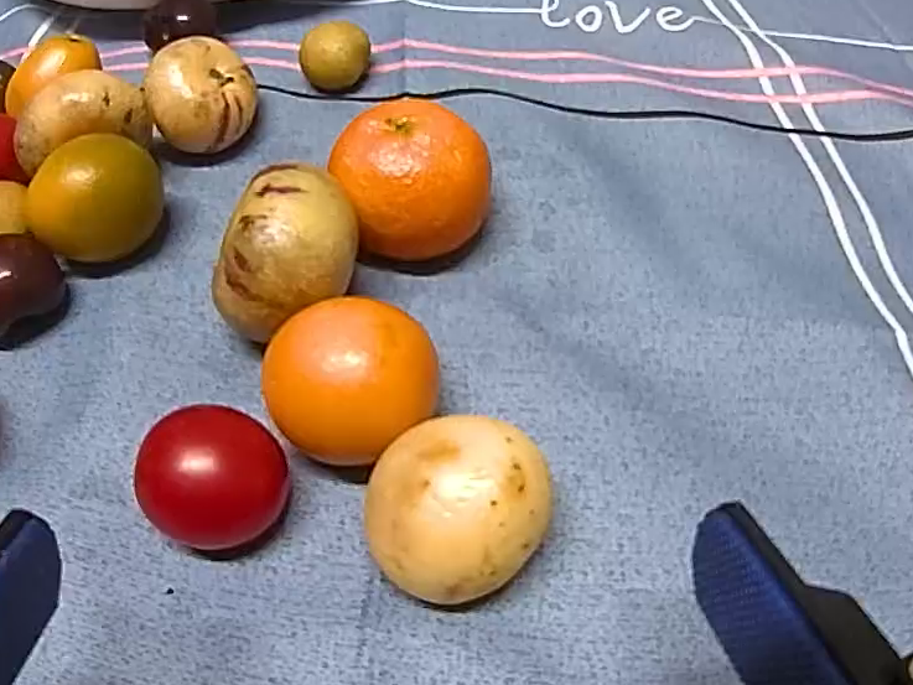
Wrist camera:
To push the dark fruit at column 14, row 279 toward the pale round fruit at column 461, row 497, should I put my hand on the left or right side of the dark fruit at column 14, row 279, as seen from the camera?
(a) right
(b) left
b
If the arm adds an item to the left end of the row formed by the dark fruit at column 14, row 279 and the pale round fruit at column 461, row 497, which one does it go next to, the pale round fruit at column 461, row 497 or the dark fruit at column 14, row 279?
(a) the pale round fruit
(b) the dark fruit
b
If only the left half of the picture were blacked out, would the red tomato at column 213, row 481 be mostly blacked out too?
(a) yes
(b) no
a
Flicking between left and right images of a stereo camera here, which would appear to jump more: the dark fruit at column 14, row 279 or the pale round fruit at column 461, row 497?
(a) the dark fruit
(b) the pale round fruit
b
